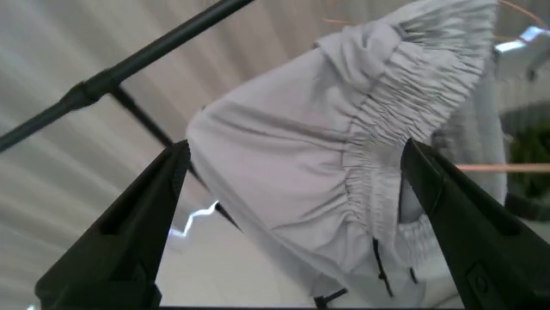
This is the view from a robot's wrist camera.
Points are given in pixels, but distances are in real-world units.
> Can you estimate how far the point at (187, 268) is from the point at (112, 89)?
About 129.1 centimetres apart.
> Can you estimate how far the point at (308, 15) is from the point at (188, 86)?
About 57.1 centimetres apart.
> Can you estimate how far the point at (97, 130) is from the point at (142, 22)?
About 50.2 centimetres apart.
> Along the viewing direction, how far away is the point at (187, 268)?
151.0 centimetres, roughly.
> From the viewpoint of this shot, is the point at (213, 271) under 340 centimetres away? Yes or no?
Yes.
